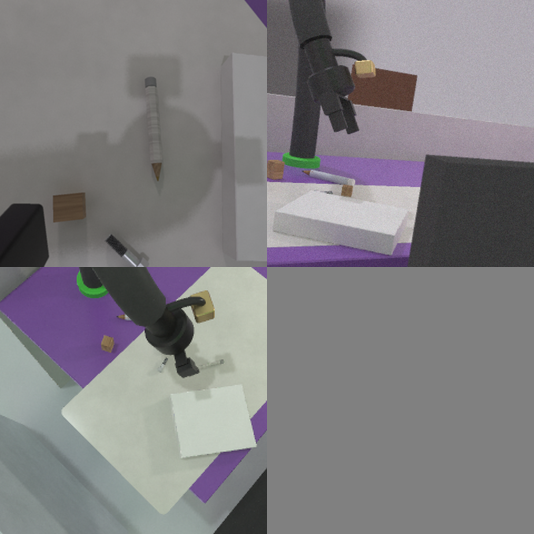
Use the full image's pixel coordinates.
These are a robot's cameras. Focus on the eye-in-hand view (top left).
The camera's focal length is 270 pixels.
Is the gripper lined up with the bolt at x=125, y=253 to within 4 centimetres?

nope

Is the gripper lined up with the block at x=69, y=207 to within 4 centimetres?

nope

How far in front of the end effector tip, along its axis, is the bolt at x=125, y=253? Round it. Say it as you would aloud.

nine centimetres

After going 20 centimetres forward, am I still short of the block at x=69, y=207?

nope

